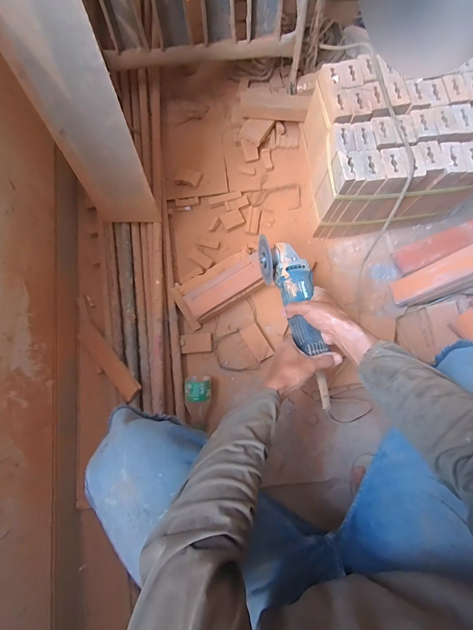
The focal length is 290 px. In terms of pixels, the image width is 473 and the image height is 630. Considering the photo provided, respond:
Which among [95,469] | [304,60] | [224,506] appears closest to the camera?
[224,506]

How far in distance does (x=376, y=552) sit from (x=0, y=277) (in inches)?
29.22

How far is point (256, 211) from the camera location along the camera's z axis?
0.778 m

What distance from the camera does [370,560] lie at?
1.326 feet

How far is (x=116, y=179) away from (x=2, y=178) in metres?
0.200

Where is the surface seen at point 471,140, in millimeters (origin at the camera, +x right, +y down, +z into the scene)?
(446, -332, 555)

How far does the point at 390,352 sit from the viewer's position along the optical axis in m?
0.415

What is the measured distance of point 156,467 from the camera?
13.43 inches

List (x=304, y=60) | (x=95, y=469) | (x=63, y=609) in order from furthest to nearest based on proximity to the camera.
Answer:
1. (x=304, y=60)
2. (x=63, y=609)
3. (x=95, y=469)

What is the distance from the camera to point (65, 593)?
57.5 centimetres

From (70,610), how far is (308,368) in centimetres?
67.7

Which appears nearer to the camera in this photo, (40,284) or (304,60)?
(40,284)

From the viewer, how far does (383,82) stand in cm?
57.7

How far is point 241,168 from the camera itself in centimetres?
80.4

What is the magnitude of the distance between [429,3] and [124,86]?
35.19 inches

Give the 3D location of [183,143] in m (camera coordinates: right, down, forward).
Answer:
(-0.151, -0.488, 0.830)

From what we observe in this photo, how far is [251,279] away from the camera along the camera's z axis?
2.279 feet

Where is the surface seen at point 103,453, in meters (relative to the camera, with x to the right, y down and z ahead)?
(-0.159, 0.165, 0.350)

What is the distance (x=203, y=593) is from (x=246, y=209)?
29.19 inches

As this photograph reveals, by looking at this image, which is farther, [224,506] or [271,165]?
[271,165]

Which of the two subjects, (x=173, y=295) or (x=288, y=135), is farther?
(x=288, y=135)

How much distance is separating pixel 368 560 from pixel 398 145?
0.688m

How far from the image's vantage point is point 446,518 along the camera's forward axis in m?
0.375
